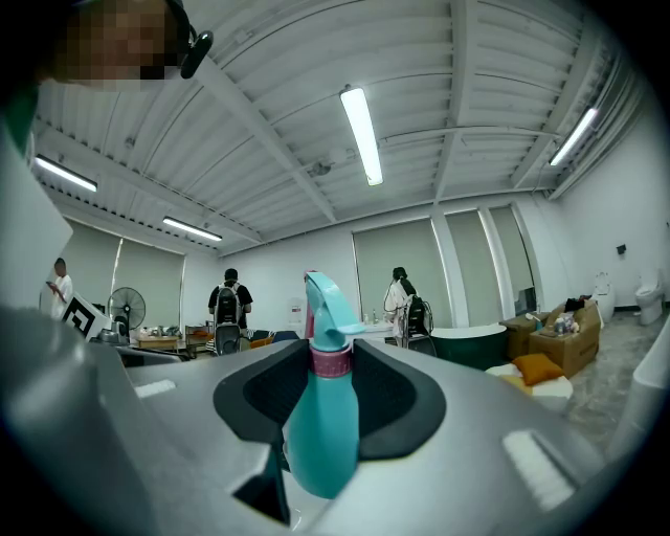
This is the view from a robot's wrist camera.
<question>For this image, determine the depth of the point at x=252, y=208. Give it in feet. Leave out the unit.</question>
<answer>8.3</answer>
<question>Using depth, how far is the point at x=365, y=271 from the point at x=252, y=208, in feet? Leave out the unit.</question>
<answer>7.5</answer>
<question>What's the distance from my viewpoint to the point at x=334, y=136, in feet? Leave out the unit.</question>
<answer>4.8</answer>
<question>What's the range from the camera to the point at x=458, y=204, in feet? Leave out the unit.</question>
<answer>7.7</answer>
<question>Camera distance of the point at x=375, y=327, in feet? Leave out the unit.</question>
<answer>7.0</answer>
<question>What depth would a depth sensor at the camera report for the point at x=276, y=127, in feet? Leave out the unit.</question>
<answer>4.2</answer>
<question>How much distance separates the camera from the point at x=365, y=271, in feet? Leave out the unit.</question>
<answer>9.3</answer>
